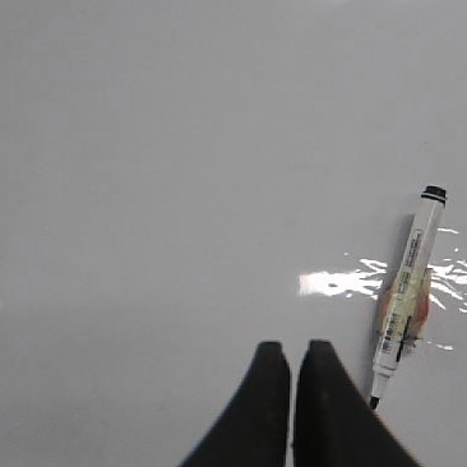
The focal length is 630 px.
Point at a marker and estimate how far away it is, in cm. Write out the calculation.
Position in the image: (405, 303)
Endpoints: (393, 373), (422, 193)
Apparent span = sqrt((422 - 393)^2 + (373 - 193)^2) = 182 px
True span: about 10.8 cm
Distance = focal length * true span / apparent span = 630 * 10.8 / 182 = 37.4 cm
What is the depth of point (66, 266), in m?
0.39
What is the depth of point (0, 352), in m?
0.38
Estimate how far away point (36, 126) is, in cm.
40.1
